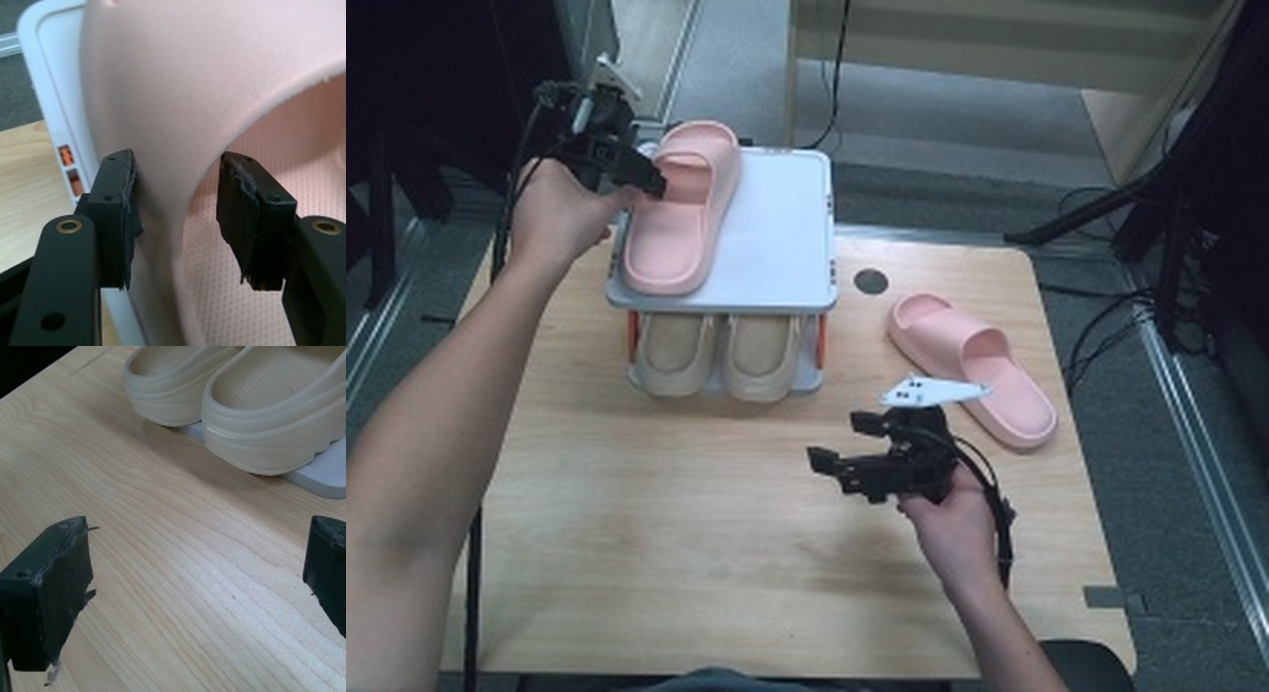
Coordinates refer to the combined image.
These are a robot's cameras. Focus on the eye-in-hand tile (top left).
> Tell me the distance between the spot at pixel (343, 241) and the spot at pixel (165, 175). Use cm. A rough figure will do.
Around 5 cm.
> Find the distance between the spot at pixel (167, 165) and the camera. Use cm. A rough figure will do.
Somewhere near 9 cm.
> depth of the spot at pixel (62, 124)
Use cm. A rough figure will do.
Around 15 cm.
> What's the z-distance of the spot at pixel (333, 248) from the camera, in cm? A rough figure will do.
Approximately 7 cm.
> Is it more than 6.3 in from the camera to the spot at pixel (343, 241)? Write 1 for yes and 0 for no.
0
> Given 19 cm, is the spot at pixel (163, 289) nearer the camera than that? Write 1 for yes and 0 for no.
1
